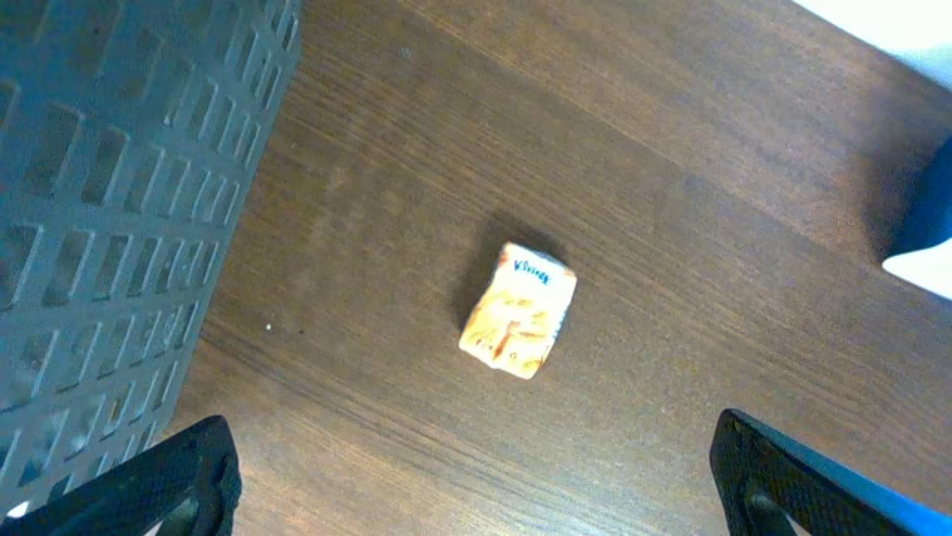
Query: Side of the grey basket at (143, 82) with respect to the end effector: left or right?
Result: left
Query: I'd like the distance from the camera to the grey basket at (143, 82). Measure in cm. No need to be exact. Digits only.
Result: 16
Query: What's the vertical misalignment between the gripper heading and the grey basket at (143, 82), seen in the wrist cam in cm? No need to be exact.
Result: 6 up
